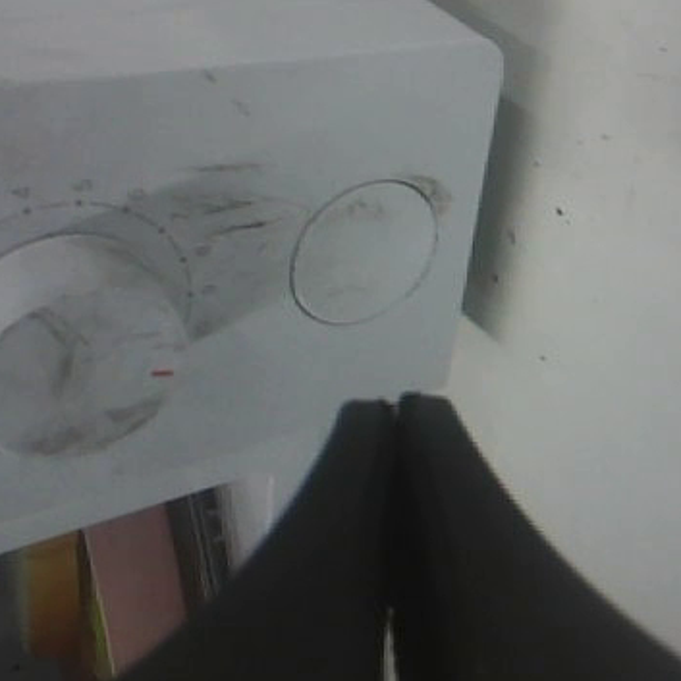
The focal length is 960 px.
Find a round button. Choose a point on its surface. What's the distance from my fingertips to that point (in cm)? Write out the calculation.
Where the fingertips would meet: at (390, 470), depth: about 12.0 cm
Round button: at (365, 247), depth: about 20.6 cm
Ahead = object depth - fingertip depth = 20.6 - 12.0 = 8.6 cm
Right of the fingertips: about -0.5 cm
Down from the fingertips: about -2.5 cm
Distance = sqrt(ahead^2 + right^2 + down^2) = sqrt(8.6^2 + (-0.5)^2 + (-2.5)^2) = 9.0 cm
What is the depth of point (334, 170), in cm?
19.2
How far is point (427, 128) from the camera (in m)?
0.200
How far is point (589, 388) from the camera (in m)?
0.223
